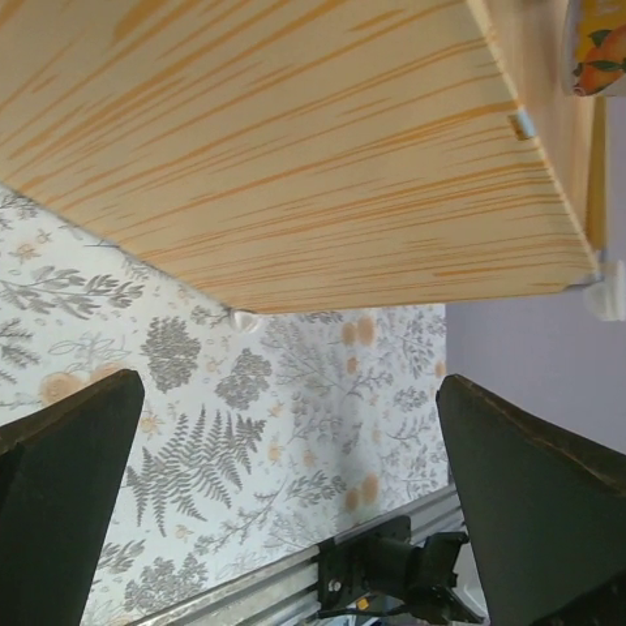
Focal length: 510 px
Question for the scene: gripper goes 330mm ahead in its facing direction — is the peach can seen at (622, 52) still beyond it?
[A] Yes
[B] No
B
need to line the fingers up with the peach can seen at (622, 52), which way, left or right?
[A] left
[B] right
B
